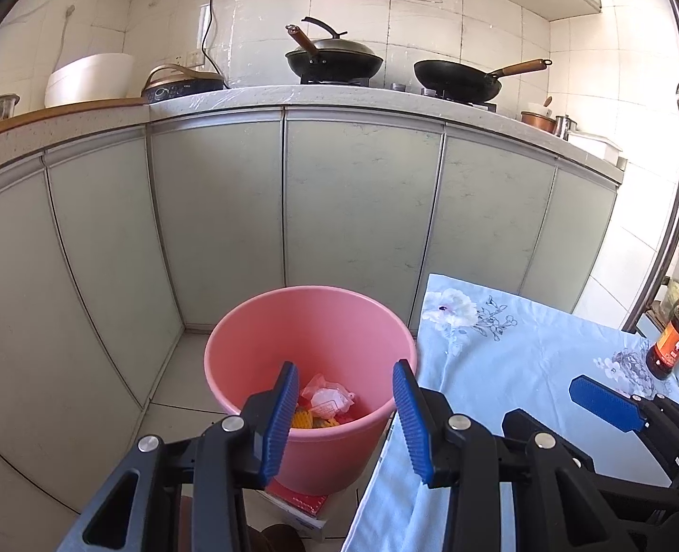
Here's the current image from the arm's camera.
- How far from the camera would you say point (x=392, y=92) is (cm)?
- Maybe 58.1 cm.
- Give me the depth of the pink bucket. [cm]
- About 38.8 cm from the camera.
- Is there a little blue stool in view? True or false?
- false
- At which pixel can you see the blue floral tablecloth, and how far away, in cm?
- (x=515, y=362), 29.4 cm
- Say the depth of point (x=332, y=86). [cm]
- The camera is 57.2 cm from point (x=332, y=86).
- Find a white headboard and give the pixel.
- I can't see the white headboard here.
